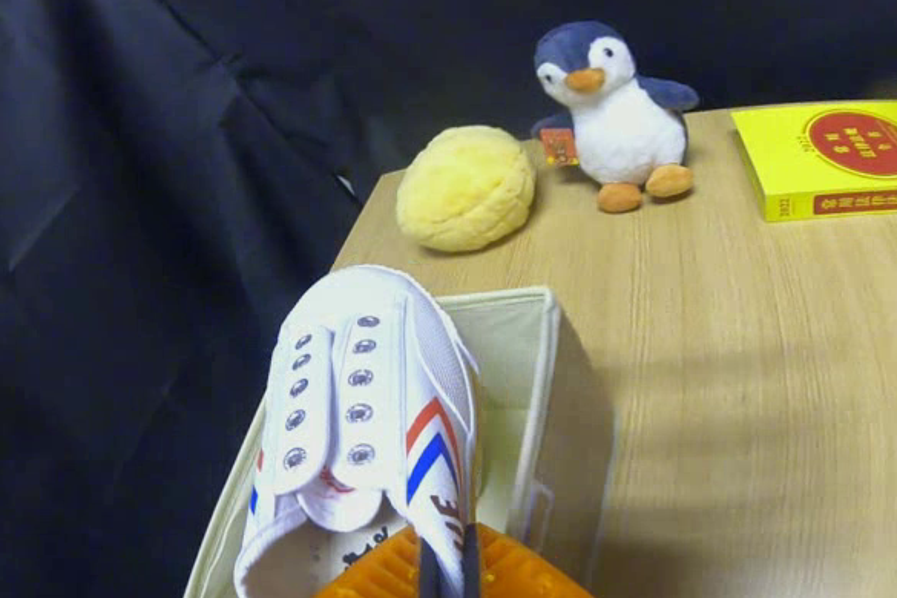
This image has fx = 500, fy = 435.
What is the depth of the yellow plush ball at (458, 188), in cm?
53.8
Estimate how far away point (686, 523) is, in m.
0.290
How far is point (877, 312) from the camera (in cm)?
29.9
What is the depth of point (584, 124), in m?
0.470
